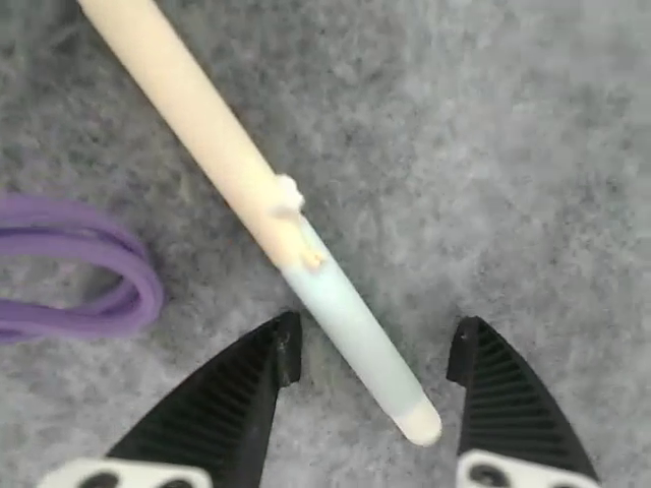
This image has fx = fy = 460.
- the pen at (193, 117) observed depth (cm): 9.3
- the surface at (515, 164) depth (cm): 11.2
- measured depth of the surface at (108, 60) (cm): 9.5
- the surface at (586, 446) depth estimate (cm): 14.4
